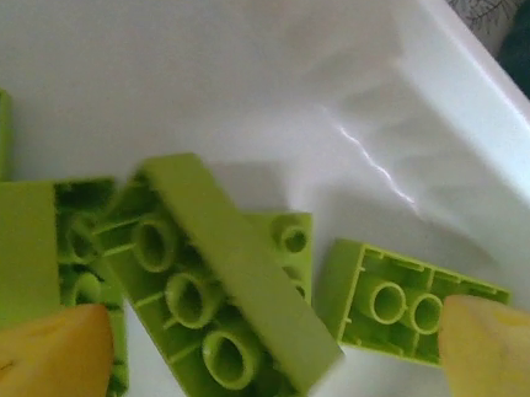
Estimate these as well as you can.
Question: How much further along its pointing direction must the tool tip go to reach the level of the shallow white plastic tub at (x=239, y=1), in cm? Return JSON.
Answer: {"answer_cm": 9.4}

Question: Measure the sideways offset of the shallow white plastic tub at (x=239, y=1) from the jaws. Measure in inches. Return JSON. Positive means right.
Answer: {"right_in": -0.4}

